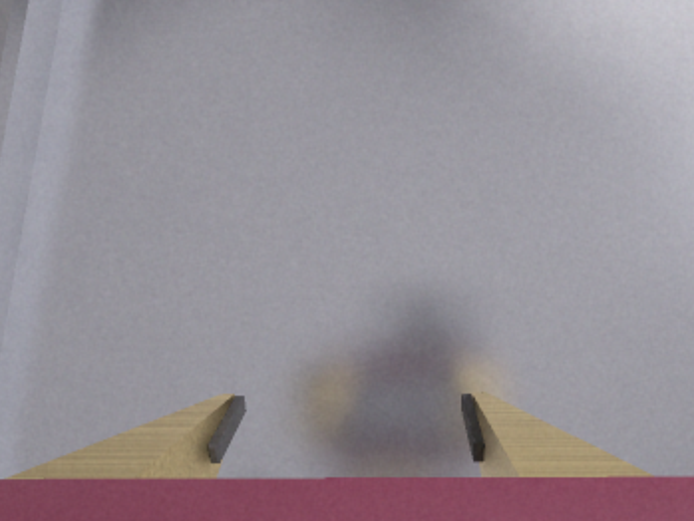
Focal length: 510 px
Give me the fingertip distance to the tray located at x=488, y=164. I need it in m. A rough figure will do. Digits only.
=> 0.08
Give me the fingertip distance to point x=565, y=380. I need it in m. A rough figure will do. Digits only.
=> 0.07
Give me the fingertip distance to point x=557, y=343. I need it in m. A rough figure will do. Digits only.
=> 0.07
